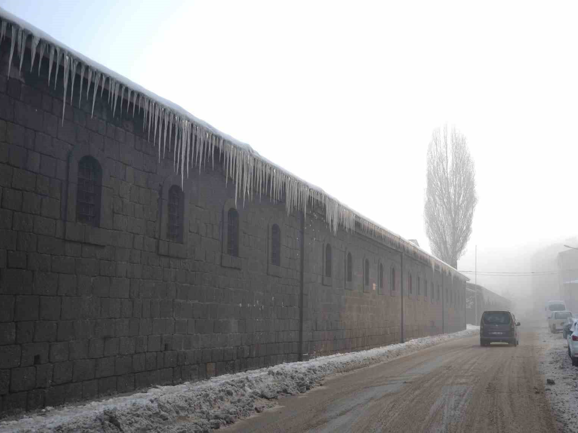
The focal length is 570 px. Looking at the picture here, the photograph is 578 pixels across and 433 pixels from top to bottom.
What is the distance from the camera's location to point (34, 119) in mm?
7974

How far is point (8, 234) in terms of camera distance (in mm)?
7408

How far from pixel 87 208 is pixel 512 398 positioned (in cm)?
814

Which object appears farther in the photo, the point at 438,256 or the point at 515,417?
the point at 438,256

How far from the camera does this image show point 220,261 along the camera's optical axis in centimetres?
1235

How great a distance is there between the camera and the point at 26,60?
784cm

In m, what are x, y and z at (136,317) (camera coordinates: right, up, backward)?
(-2.60, -1.73, -9.68)

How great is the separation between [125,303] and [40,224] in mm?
2196

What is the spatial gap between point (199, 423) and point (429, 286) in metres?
30.5

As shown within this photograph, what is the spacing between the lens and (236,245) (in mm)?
13255

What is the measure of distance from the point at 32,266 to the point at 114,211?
6.25 feet

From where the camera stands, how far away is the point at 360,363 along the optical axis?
56.8 feet

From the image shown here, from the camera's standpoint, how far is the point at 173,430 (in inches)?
296

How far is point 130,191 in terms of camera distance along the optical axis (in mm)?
9760

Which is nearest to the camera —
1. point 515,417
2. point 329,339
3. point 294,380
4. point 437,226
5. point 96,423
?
point 96,423

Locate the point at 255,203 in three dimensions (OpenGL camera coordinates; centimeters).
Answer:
(-85, 32, -1419)

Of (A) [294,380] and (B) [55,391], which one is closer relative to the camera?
(B) [55,391]

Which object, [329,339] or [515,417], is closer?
[515,417]

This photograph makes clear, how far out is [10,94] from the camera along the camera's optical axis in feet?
25.0

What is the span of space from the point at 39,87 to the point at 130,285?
11.3ft

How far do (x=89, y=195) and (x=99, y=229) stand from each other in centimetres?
56

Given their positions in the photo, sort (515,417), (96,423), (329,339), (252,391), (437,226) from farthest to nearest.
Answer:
1. (437,226)
2. (329,339)
3. (252,391)
4. (515,417)
5. (96,423)

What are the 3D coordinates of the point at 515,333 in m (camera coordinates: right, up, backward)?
(10.97, -5.65, -27.37)
